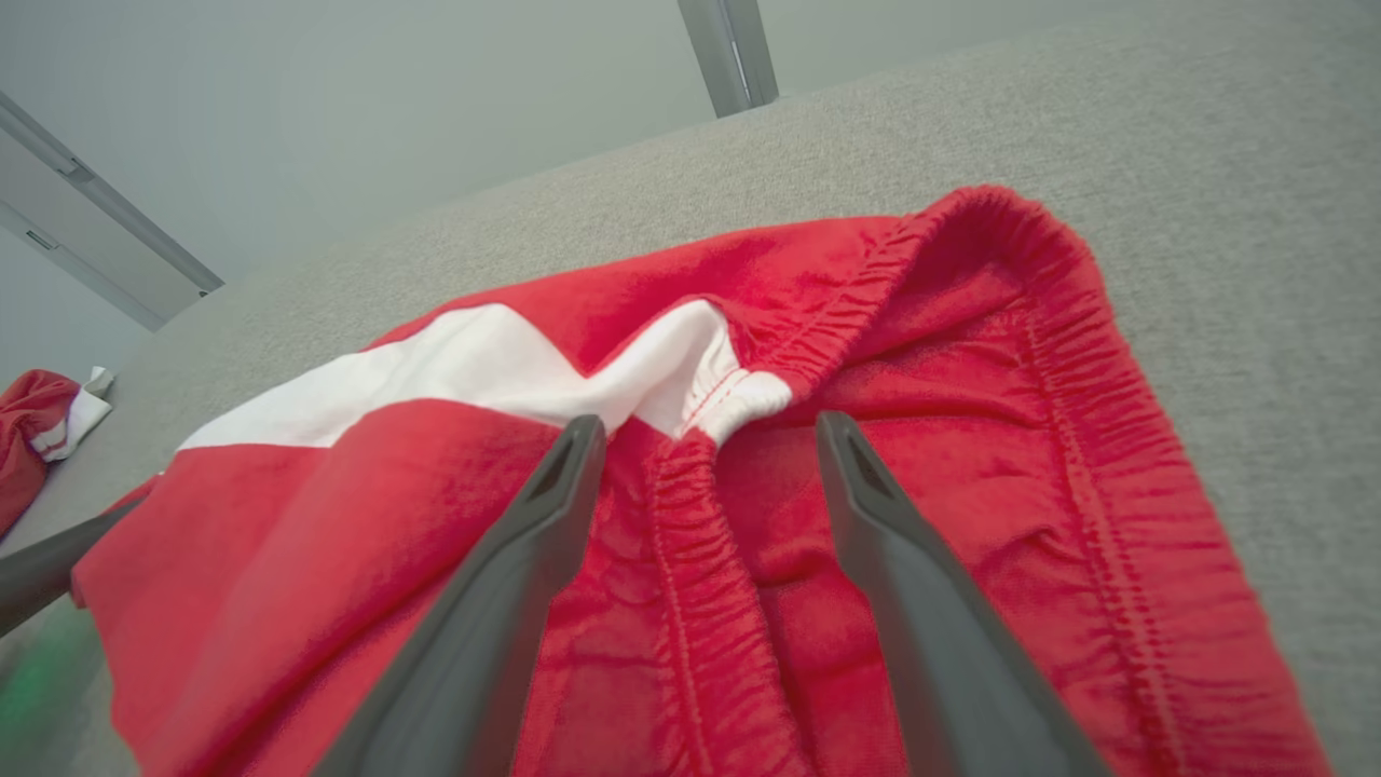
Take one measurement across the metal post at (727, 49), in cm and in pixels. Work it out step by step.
Real size: about 6.9 cm
Endpoints: (697, 59), (765, 39)
Apparent size = sqrt((765 - 697)^2 + (59 - 39)^2) = 71 px
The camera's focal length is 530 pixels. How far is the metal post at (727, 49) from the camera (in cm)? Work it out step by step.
Distance = focal length * real size / apparent size = 530 * 6.9 / 71 = 51.5 cm
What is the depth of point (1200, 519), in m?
0.08
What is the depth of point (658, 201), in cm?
23.5
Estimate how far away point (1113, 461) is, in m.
0.10
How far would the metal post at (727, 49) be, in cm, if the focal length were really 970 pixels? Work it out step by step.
Distance = focal length * real size / apparent size = 970 * 6.9 / 71 = 94.3 cm
